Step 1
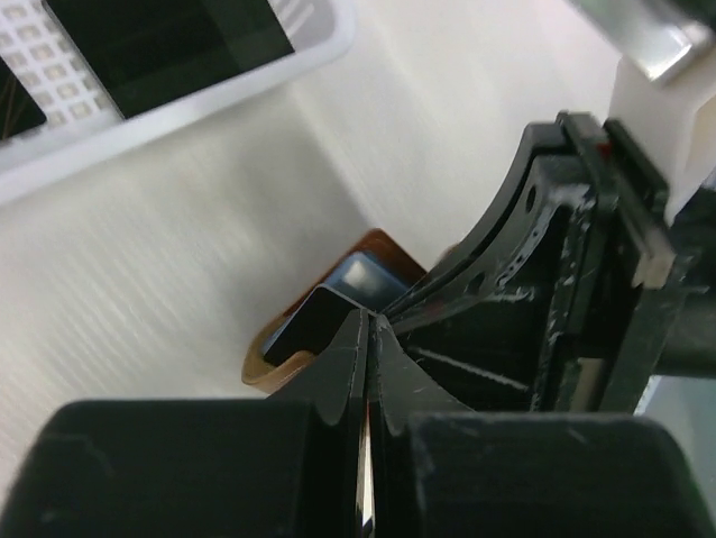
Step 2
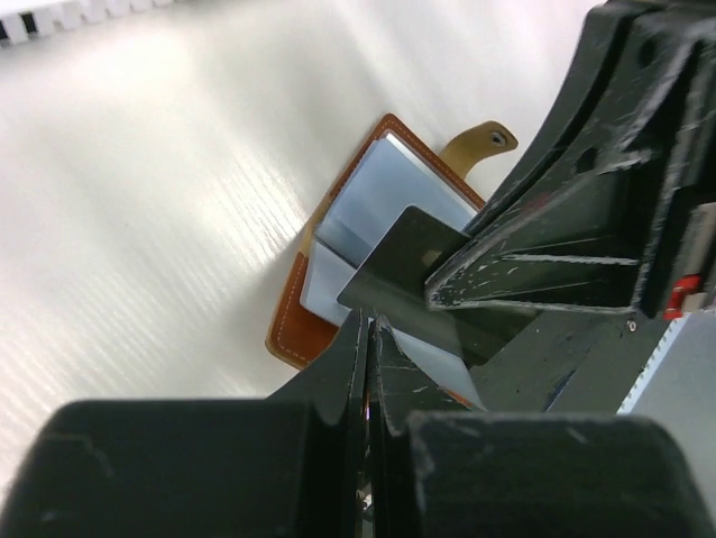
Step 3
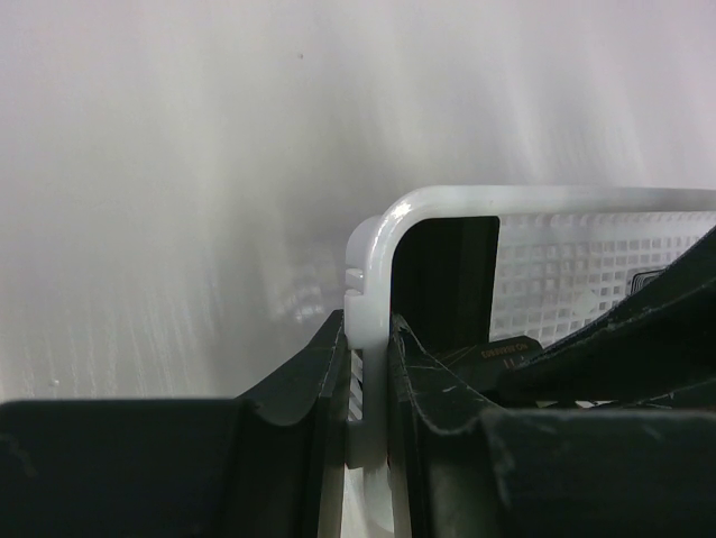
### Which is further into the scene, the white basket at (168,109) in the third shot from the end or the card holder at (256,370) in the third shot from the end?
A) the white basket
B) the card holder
B

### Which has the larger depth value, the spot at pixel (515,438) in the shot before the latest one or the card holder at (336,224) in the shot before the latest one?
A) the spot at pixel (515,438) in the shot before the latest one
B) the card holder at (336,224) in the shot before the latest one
B

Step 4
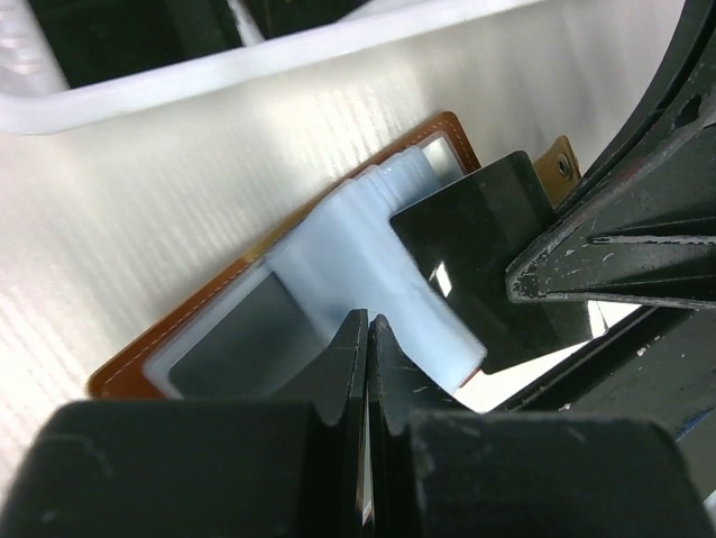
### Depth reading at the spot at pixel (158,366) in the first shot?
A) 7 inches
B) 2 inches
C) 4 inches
A

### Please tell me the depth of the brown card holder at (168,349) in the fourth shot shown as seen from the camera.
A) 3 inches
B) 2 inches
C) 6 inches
C

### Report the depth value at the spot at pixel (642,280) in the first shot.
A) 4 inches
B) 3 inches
A

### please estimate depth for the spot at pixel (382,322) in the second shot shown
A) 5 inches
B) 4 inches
A

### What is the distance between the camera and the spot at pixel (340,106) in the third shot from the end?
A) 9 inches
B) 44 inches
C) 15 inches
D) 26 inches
A

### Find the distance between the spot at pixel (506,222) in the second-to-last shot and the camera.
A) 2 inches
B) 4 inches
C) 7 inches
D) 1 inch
C

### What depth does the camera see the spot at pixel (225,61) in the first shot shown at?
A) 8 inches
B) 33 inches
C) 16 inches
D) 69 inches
A

